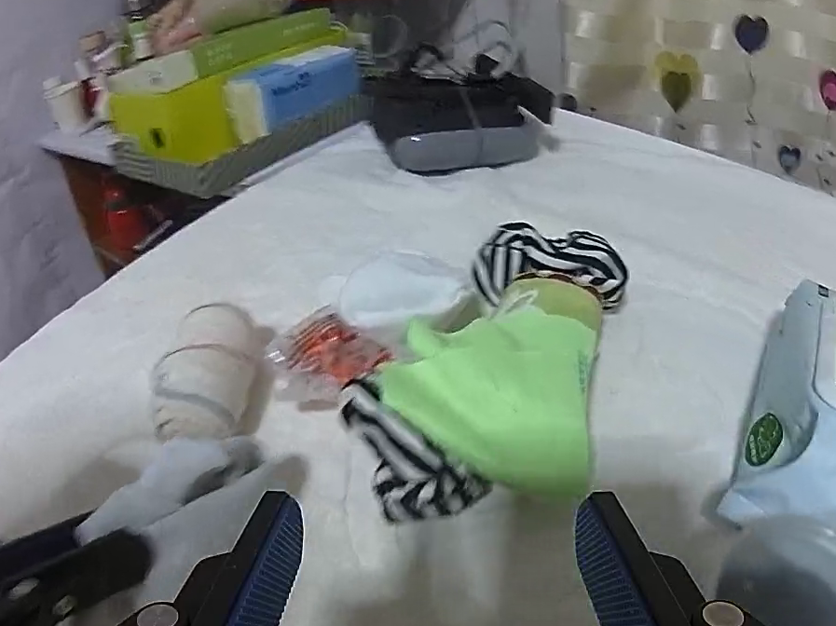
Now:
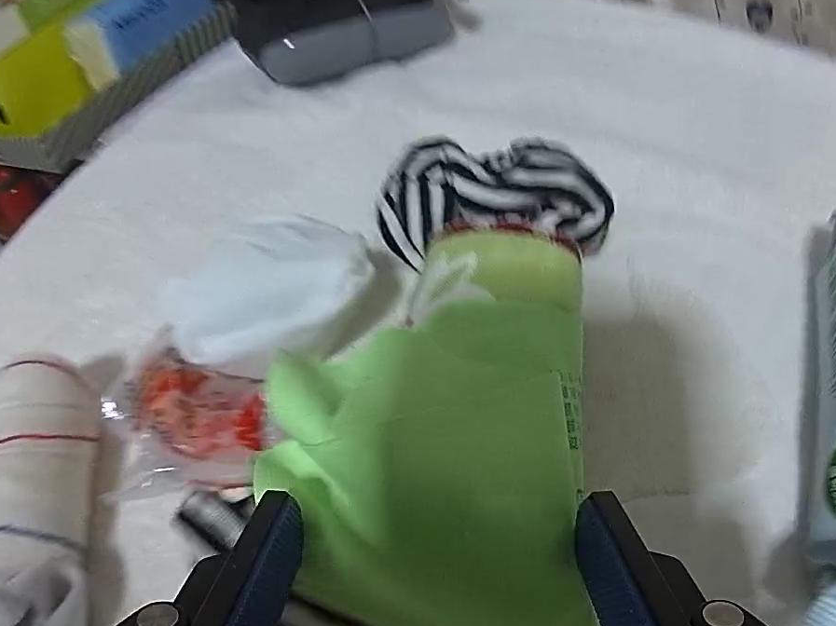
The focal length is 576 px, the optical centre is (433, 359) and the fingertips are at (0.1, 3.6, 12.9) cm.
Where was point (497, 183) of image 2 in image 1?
[555, 253]
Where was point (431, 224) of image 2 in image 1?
[509, 273]
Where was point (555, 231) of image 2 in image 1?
[589, 284]
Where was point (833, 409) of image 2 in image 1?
[757, 405]
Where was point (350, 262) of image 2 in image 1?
[461, 282]
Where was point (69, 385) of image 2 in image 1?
[249, 327]
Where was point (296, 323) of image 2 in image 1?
[422, 312]
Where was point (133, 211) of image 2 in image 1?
[286, 235]
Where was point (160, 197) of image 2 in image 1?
[307, 231]
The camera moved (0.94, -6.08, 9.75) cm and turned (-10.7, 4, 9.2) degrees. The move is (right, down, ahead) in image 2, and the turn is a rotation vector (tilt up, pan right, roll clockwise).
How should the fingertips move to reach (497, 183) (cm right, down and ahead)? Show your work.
In image 1: (555, 253)
Lens distortion: small
Corrected for the turn = (555, 253) rotated by (10.7, -4, -9.2) degrees = (491, 123)
Shift in y = 123 − 183 = -60 px
Pixels from centre = 123 − 359 = -236 px
Depth = (focal length × move down − pixels from centre × move ahead) ÷ shift = (576 × (-6.08) − (-236) × 9.75) ÷ (-60) = (-3502.08 − (-2301)) ÷ (-60) = -1201.08 ÷ (-60) = 20.0 cm
Right of the camera ≈ 2.3 cm
Down from the camera ≈ -6.3 cm
From the fingertips = (right, down, depth) − fingertips = (2.3, -6.3, 20.0) − (0.1, 3.6, 12.9) = (2.2, -9.9, 7.1) cm
Between the fingers? no
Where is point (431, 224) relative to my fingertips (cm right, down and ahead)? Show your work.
In image 1: (509, 273)
Lens distortion: small
Corrected for the turn = (509, 273) rotated by (10.7, -4, -9.2) degrees = (447, 151)
Shift in y = 151 − 224 = -73 px
Pixels from centre = 151 − 359 = -208 px
Depth = (focal length × move down − pixels from centre × move ahead) ÷ shift = (576 × (-6.08) − (-208) × 9.75) ÷ (-73) = (-3502.08 − (-2028)) ÷ (-73) = -1474.08 ÷ (-73) = 20.2 cm
Right of the camera = (x − centre x) × depth ÷ focal length = (431 − 433) × 20.2 ÷ 576 = -0.1 cm
Down from the camera = (y − centre y) × depth ÷ focal length = (224 − 359) × 20.2 ÷ 576 = -4.7 cm
From the fingertips = (right, down, depth) − fingertips = (-0.1, -4.7, 20.2) − (0.1, 3.6, 12.9) = (-0.2, -8.3, 7.3) cm
Between the fingers? no
